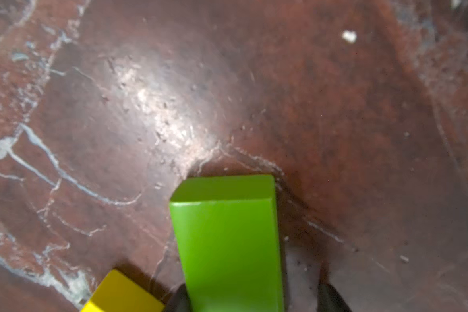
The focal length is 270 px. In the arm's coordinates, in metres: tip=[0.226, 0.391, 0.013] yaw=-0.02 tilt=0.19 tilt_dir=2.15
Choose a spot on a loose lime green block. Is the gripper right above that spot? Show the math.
Loose lime green block: at (229, 265)
Where the gripper would land: (255, 294)
Error right in the picture ≈ -0.006 m
Error up in the picture ≈ 0.021 m
Picture right, in the arm's axes = (cos(yaw), sin(yaw)) = (cos(-0.02), sin(-0.02)) = (1.000, -0.020)
Picture up, in the arm's axes = (-sin(yaw), cos(yaw)) = (0.020, 1.000)
Move = error right × picture right + error up × picture up = -0.006 × (1.000, -0.020) + 0.021 × (0.020, 1.000) = (-0.006, 0.021) m
New position = tip + move = (0.226, 0.391) + (-0.006, 0.021) = (0.220, 0.412) m
Distance to move = √((-0.006)² + 0.021²) = 0.022 m
Lined up (within 0.02 m)? 0.022 ≥ 0.02, so no
